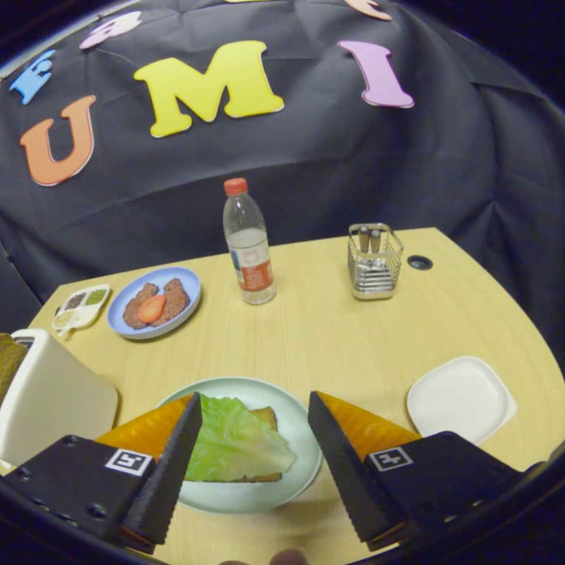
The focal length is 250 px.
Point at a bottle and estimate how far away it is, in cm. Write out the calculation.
Position in the image: (243, 216)
Edge pixels: (228, 244), (266, 237)
Apparent size = sqrt((266 - 228)**2 + (244 - 237)**2) = 39 px
Actual size ~ 5.8 cm
Depth = focal length * actual size / apparent size = 250 * 5.8 / 39 = 37.2 cm
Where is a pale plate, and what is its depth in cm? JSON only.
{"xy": [442, 405], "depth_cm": 20.3}
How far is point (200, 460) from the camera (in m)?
0.192
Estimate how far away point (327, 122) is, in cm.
50.8
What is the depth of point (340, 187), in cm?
63.4
